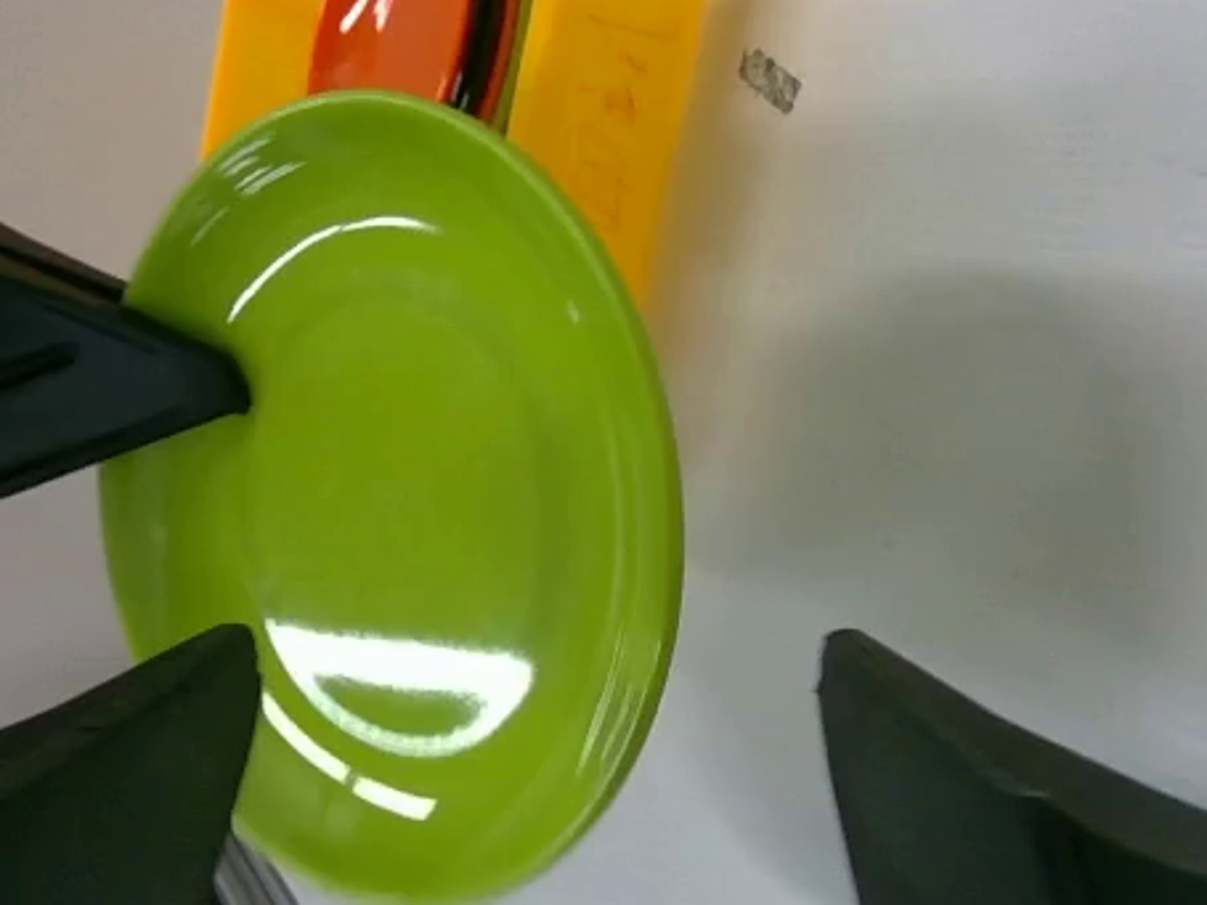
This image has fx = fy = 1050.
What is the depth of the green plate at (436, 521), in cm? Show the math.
Physical size: about 14.6 cm
Edges: (392, 96), (392, 901)
Apparent size = 901 - 96 = 805 px
Depth = focal length * physical size / apparent size = 1050 * 14.6 / 805 = 19.0 cm
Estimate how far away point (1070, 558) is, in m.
0.212
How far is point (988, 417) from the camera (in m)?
0.231
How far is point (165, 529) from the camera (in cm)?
24.0
